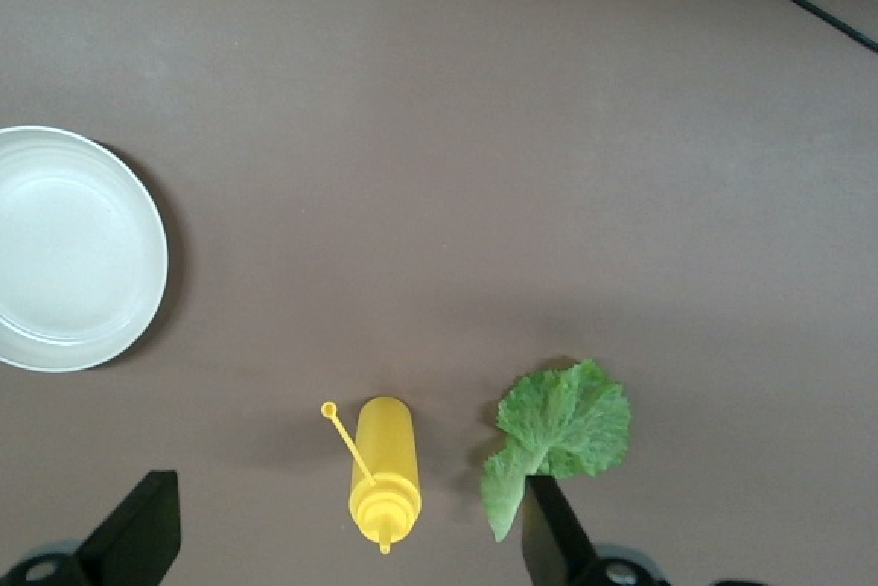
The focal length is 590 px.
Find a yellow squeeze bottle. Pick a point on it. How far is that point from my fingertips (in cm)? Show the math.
Where the fingertips would meet: at (355, 487), depth ≈ 16.4 cm
Yellow squeeze bottle: at (385, 492), depth ≈ 37.7 cm
Forward = object depth - fingertip depth = 37.7 - 16.4 = 21.3 cm
Right of the fingertips ≈ 0.5 cm
Down from the fingertips ≈ 8.1 cm
Distance = sqrt(forward^2 + right^2 + down^2) = sqrt(21.3^2 + 0.5^2 + 8.1^2) = 22.8 cm
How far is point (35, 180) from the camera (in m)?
0.473
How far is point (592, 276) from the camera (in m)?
0.503
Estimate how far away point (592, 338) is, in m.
0.513
